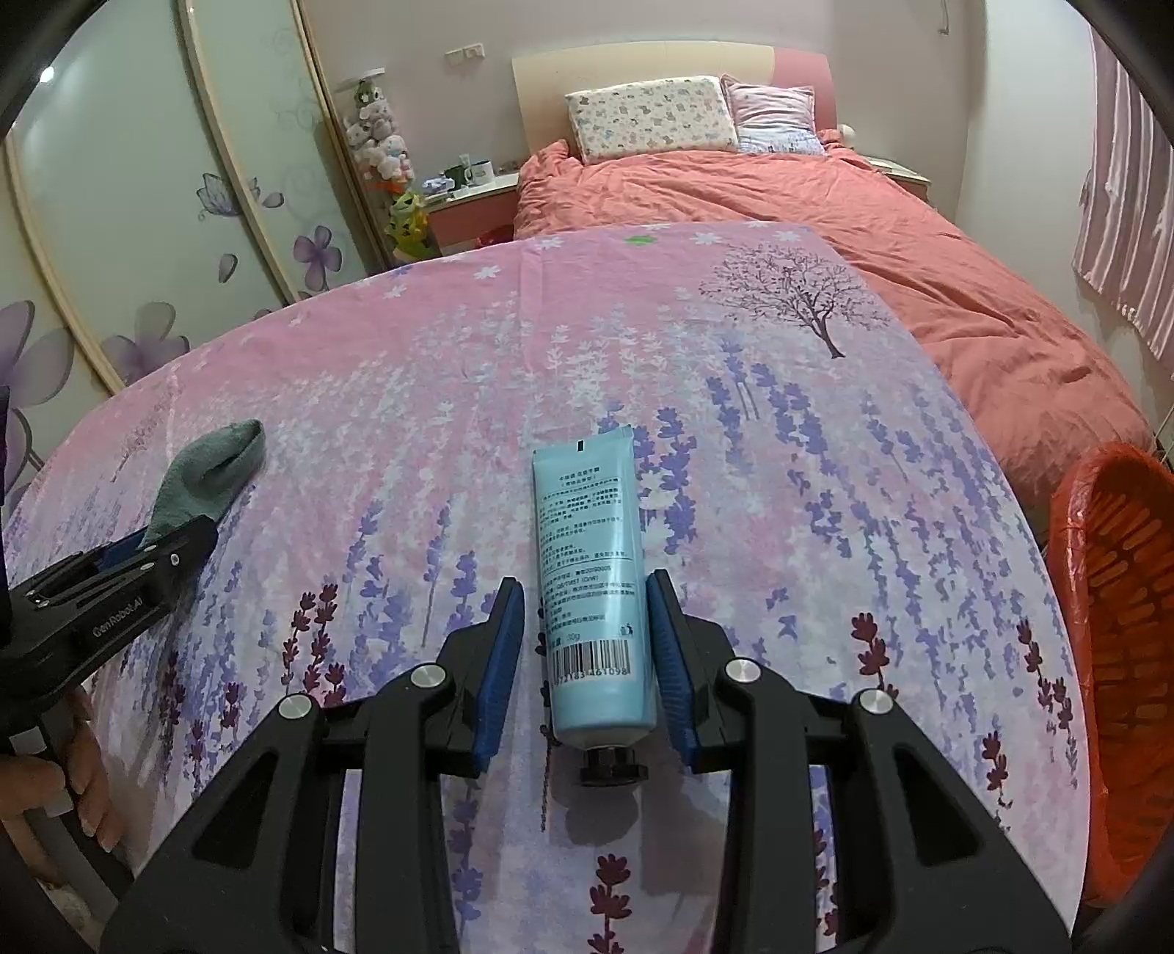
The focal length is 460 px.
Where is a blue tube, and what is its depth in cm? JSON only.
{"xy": [593, 580], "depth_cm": 11.3}
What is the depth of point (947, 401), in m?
0.160
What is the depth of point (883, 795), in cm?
4.2
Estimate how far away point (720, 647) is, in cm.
8.4
